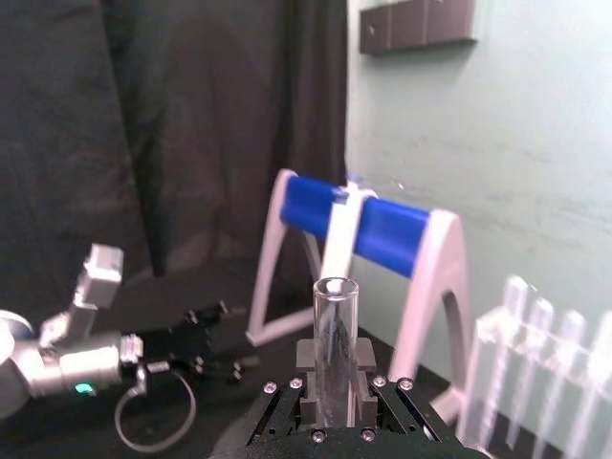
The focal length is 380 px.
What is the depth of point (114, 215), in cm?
73.5
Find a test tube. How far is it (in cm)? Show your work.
Position in the image: (335, 406)
Opposite edges: (315, 352), (354, 352)
Span in the image = 354 - 315 = 39 px
Real span ≈ 1.4 cm
Depth = focal length * real span / span in the image = 380 * 1.4 / 39 = 13.6 cm
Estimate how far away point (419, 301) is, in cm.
35.6
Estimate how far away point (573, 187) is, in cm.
59.9
